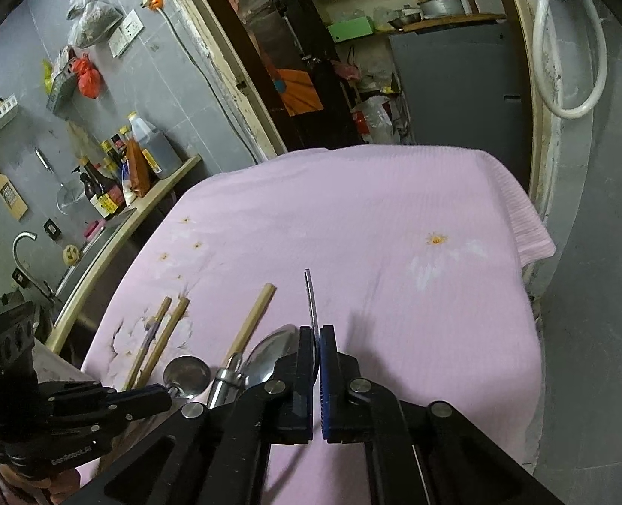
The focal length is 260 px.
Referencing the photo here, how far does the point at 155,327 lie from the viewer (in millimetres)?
234

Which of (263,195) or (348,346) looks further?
(263,195)

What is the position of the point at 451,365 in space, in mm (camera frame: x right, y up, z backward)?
(76, -60, -118)

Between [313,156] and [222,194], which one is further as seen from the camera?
[222,194]

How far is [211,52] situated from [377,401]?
2.374 ft

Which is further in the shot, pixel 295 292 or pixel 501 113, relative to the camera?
pixel 501 113

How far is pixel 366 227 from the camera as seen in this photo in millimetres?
215

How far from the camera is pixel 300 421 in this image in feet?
0.205

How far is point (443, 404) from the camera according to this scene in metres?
0.062

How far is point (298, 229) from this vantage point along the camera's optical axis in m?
0.247

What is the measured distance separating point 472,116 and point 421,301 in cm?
86.9

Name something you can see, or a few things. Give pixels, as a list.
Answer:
- steel fork (311, 299)
- sink tap (16, 245)

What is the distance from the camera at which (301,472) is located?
10.5cm

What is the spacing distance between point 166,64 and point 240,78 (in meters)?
0.232

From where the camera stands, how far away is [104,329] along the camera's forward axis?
0.926 ft

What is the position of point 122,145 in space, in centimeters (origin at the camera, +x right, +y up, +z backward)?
(-68.5, 40.3, -72.8)

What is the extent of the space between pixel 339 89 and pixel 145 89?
0.935 meters

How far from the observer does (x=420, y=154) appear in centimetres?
25.0
